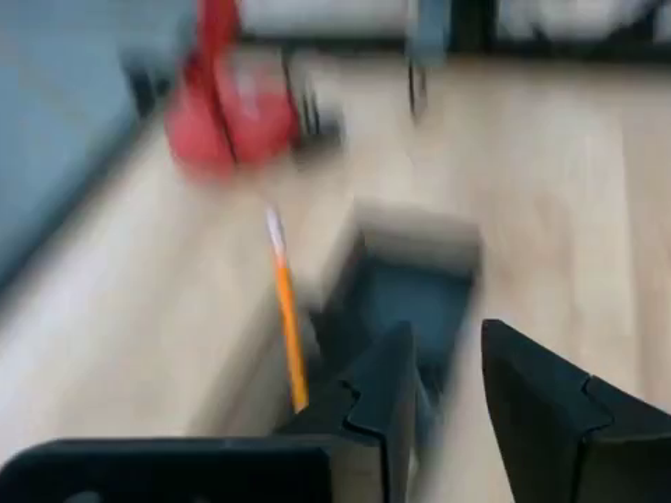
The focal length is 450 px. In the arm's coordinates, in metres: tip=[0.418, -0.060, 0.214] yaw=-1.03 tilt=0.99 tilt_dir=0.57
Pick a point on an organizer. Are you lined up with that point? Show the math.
Organizer: at (406, 285)
Spot straight below the gripper: (434, 494)
Gap right in the picture ≈ -0.017 m
Gap up in the picture ≈ 0.154 m
Picture right, in the arm's axes = (cos(yaw), sin(yaw)) = (cos(-1.03), sin(-1.03)) = (0.515, -0.857)
Picture up, in the arm's axes = (-sin(yaw), cos(yaw)) = (0.857, 0.515)
Move = gap right × picture right + gap up × picture up = -0.017 × (0.515, -0.857) + 0.154 × (0.857, 0.515) = (0.123, 0.094) m
New position = tip + move = (0.418, -0.060) + (0.123, 0.094) = (0.541, 0.034) m
Length of the move = √(0.123² + 0.094²) = 0.155 m
Lined up (within 0.02 m)? 0.155 ≥ 0.02, so no
